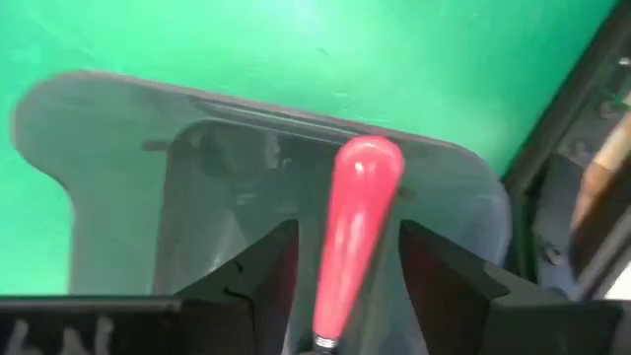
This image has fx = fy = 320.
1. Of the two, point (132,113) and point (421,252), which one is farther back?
Point (132,113)
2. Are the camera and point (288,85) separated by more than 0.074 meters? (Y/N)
Y
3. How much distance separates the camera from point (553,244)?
0.160 meters
